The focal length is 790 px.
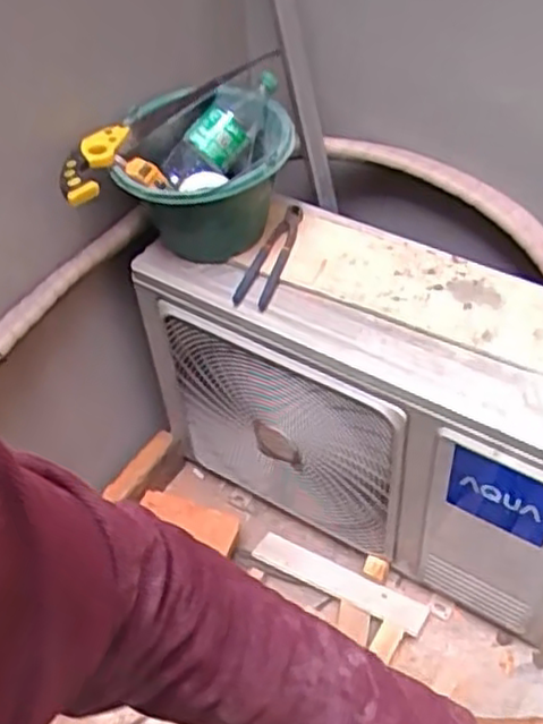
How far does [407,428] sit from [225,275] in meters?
0.35

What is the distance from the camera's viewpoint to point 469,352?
3.604ft

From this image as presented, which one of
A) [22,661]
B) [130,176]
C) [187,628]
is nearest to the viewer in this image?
[22,661]

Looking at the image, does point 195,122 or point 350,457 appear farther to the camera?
point 350,457

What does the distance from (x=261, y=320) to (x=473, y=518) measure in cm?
43.6

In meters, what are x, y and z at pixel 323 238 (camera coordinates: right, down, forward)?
(0.080, -0.190, 1.223)

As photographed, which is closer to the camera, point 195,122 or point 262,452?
point 195,122

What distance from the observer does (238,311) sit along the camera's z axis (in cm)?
115.6

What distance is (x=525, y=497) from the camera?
1.07 meters

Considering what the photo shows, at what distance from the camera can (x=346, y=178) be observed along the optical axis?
1307 millimetres

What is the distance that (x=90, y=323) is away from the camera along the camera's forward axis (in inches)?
47.81

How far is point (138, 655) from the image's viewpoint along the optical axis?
35.9 centimetres

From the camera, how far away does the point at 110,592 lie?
32.6cm

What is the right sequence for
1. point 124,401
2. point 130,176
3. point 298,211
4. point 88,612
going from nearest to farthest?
point 88,612 < point 130,176 < point 298,211 < point 124,401

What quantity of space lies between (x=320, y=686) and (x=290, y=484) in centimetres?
100.6

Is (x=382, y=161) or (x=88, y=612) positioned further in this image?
(x=382, y=161)

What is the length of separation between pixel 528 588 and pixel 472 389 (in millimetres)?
393

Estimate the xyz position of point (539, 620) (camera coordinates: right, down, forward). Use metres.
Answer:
(0.436, 0.422, 1.294)

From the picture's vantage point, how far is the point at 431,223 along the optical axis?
1.31 m

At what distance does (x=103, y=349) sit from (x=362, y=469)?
0.45m

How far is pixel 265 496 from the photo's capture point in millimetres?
1506

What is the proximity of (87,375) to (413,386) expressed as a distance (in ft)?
1.69

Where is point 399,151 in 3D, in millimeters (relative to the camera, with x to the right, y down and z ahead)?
(210, -346, 1306)
